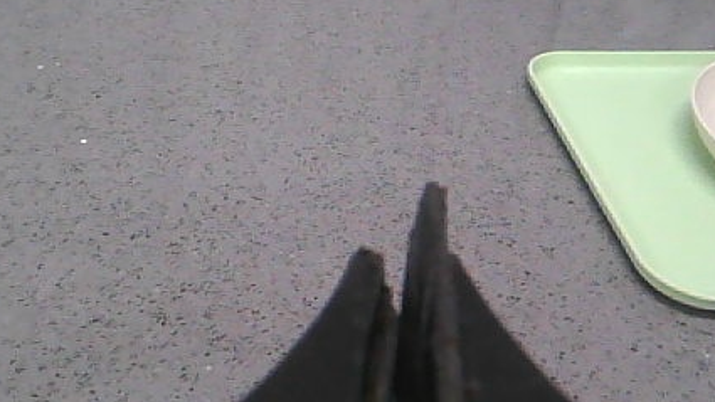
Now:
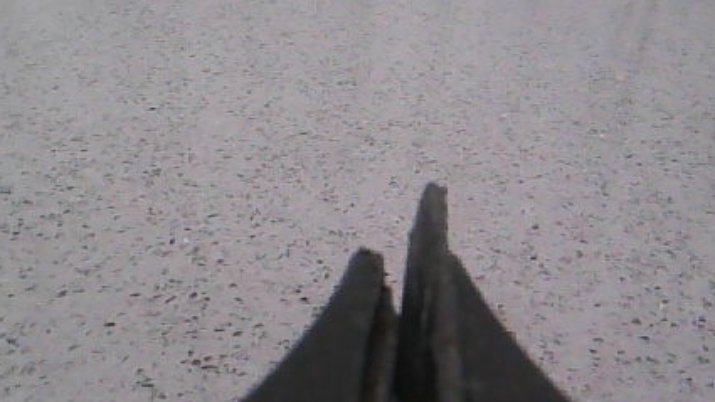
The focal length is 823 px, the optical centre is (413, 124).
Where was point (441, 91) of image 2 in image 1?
[232, 226]
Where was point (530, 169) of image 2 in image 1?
hidden
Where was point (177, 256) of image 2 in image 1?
out of view
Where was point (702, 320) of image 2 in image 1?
out of view
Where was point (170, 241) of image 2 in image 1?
out of view
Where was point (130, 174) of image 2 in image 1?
out of view
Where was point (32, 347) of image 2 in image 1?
out of view
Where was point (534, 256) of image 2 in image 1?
out of view
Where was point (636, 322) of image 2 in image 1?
out of view
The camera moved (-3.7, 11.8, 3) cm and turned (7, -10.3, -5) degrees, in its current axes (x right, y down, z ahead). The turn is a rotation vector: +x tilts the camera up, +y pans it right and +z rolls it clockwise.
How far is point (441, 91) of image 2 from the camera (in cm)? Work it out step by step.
Match in image 1: (232, 226)
Lens distortion: small
Corrected for the turn = (232, 226) rotated by (-7, 10.3, 5) degrees = (368, 317)
Parallax in y = 317 - 91 = 226 px
Pixels from centre = 317 - 124 = 193 px
Depth = (focal length * move down - pixels from centre * move ahead) / parallax = (823 * 11.8 - 193 * 3) / 226 = (9711.4 - 579) / 226 = 9132.4 / 226 = 40.4 cm
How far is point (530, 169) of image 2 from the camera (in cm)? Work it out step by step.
Match in image 1: hidden, so can't triangulate
Depth ~ 33.6 cm
